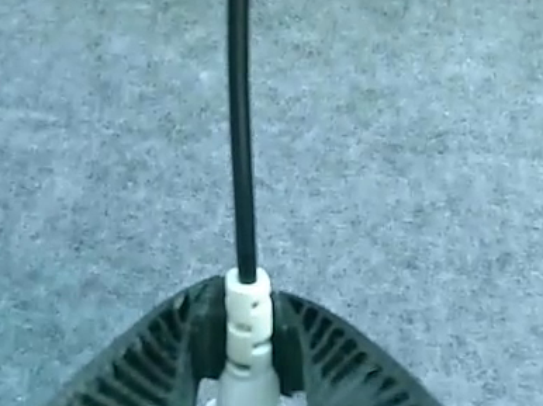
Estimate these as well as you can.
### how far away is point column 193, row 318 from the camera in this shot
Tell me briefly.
11.1 centimetres or so.

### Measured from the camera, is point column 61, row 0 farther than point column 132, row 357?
Yep.

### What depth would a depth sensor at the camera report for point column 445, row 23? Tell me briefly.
The depth is 23.5 centimetres.

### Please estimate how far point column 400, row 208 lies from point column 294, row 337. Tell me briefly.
9.7 centimetres

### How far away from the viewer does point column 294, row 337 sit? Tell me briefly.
Its depth is about 11.4 centimetres.

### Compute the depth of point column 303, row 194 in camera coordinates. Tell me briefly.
Depth: 20.0 centimetres.

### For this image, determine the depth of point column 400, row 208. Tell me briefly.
Around 20.1 centimetres.

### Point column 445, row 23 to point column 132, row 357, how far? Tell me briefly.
I get 18.4 centimetres.

